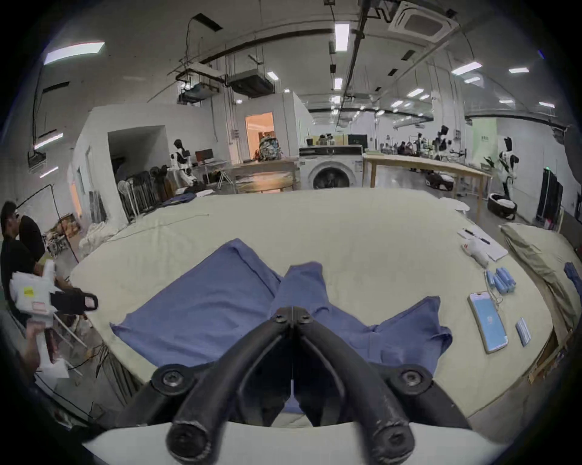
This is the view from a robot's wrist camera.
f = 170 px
pixel (299, 176) depth	159 centimetres
pixel (433, 255) or pixel (365, 159) farther away	Pixel (365, 159)
pixel (249, 227) compared to pixel (177, 176), nearer	Pixel (249, 227)
range to pixel (212, 169)	533 centimetres
pixel (259, 274) range from camera	41 centimetres
3D dist pixel (299, 176) to pixel (212, 169)	495 centimetres
straight-line distance pixel (365, 159) to pixel (259, 274)	144 centimetres
